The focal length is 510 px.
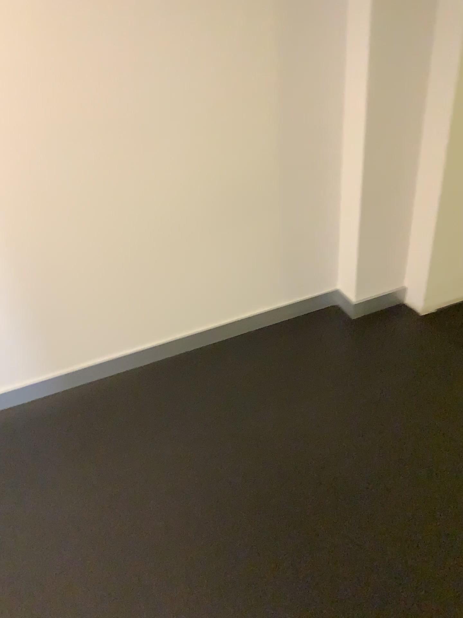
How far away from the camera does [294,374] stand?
1979 mm

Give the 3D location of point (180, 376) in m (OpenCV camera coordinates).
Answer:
(-0.20, 0.27, 2.02)

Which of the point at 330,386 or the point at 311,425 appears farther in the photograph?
the point at 330,386

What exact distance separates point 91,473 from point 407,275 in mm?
1468

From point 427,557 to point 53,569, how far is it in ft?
3.37

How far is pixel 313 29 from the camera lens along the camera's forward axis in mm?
1629

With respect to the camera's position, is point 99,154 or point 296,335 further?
point 296,335

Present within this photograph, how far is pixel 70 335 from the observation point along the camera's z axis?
6.28 ft

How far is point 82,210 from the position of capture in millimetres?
1682

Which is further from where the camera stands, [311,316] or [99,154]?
[311,316]

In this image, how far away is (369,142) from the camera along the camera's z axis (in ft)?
5.89

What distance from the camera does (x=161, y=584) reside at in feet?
4.51

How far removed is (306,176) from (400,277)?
638 millimetres

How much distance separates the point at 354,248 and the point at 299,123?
0.55 metres

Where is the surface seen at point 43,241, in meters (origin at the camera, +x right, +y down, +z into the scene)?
(-0.62, -0.22, 1.69)

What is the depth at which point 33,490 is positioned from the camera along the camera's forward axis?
1654 mm

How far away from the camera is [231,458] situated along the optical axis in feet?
5.52

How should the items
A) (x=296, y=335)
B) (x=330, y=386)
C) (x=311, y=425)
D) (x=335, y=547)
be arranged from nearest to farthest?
(x=335, y=547)
(x=311, y=425)
(x=330, y=386)
(x=296, y=335)

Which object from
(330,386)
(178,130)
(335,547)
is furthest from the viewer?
(330,386)

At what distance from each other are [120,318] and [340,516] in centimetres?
104

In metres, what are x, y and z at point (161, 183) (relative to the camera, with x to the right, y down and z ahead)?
(-0.24, -0.42, 1.73)

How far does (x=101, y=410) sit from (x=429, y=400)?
1191mm

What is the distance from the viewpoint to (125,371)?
2.06 m
